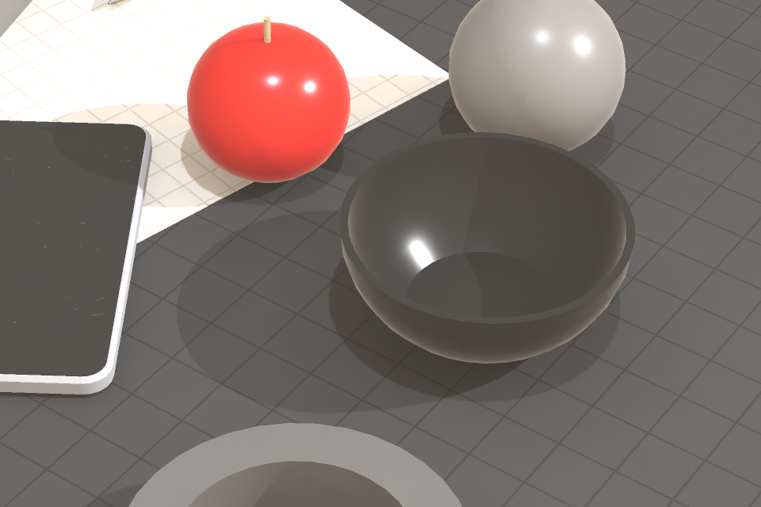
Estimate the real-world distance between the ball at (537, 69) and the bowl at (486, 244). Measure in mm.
The estimated distance from the bowl at (486, 244) to the ball at (537, 69) is 66 millimeters.
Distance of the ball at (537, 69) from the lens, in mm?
The ball at (537, 69) appears at a camera distance of 812 millimeters.
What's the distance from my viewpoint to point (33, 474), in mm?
From where the picture was taken, point (33, 474) is about 730 millimeters away.
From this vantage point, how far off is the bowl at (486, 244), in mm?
The camera sees the bowl at (486, 244) at a depth of 810 millimeters.
